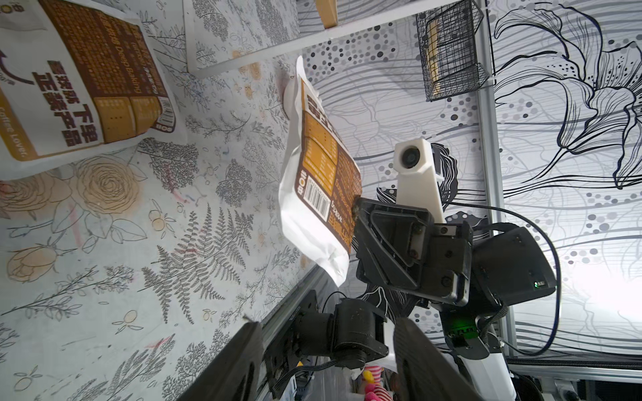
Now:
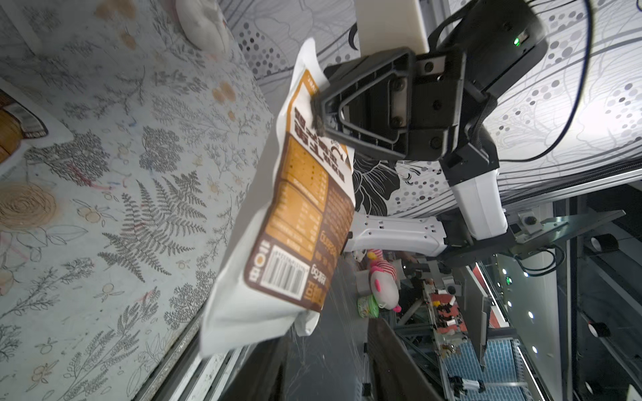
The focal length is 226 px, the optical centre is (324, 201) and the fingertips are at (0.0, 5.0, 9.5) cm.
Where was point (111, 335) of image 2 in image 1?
[101, 389]
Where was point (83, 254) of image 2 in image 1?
[130, 262]
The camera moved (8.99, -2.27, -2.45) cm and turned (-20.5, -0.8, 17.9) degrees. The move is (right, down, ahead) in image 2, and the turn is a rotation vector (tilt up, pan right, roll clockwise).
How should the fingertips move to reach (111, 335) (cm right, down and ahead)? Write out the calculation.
Match in image 1: (101, 389)
Lens distortion: small
Without the rotation = (101, 389) rotated by (20.5, 0.8, -17.9) degrees = (196, 322)
Shift in x = 196 - 111 = 85 px
Pixels from centre = 196 - 324 = -128 px
Depth = (focal length · move right - pixels from centre · move ahead) / shift = (226 · 8.99 - (-128) · (-2.45)) / 85 = (2031.74 - 313.6) / 85 = 1718.14 / 85 = 20.2 cm
Right of the camera ≈ -19.1 cm
Down from the camera ≈ 11.2 cm
From the fingertips = (right, down, depth) - fingertips = (-19.1, 11.2, 20.2) - (0.0, 5.0, 9.5) = (-19.1, 6.2, 10.7) cm
Between the fingers? no
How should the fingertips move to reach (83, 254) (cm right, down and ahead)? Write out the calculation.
Match in image 1: (130, 262)
Lens distortion: small
Without the rotation = (130, 262) rotated by (20.5, 0.8, -17.9) degrees = (163, 232)
Shift in x = 163 - 83 = 80 px
Pixels from centre = 163 - 324 = -161 px
Depth = (focal length · move right - pixels from centre · move ahead) / shift = (226 · 8.99 - (-161) · (-2.45)) / 80 = (2031.74 - 394.45) / 80 = 1637.29 / 80 = 20.5 cm
Right of the camera ≈ -21.9 cm
Down from the camera ≈ 4.5 cm
From the fingertips = (right, down, depth) - fingertips = (-21.9, 4.5, 20.5) - (0.0, 5.0, 9.5) = (-21.9, -0.5, 11.0) cm
Between the fingers? no
